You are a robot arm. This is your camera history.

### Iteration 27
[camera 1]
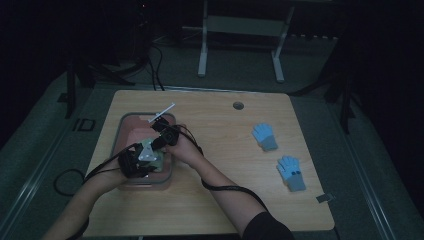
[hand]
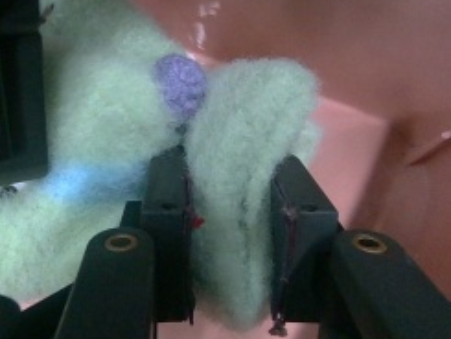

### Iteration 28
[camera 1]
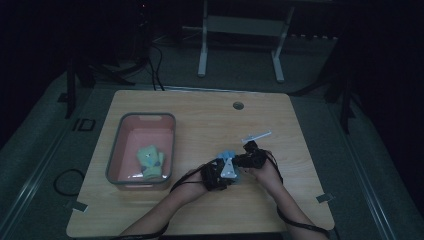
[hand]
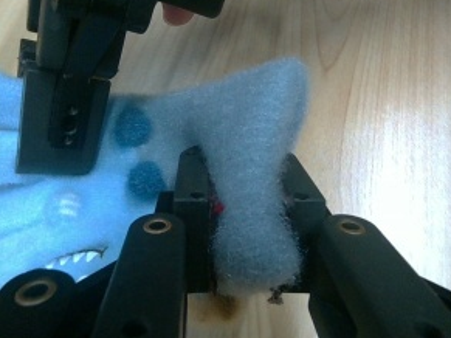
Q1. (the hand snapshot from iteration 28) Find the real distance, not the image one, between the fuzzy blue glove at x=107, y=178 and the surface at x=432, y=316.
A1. 0.083 metres

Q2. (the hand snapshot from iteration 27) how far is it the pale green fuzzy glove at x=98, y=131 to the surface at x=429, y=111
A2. 0.102 metres

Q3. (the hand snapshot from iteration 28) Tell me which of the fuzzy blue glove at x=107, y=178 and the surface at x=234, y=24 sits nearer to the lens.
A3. the fuzzy blue glove at x=107, y=178

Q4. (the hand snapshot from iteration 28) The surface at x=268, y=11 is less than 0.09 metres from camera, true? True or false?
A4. false

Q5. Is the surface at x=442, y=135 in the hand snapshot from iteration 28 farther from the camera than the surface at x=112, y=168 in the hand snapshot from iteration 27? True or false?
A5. true

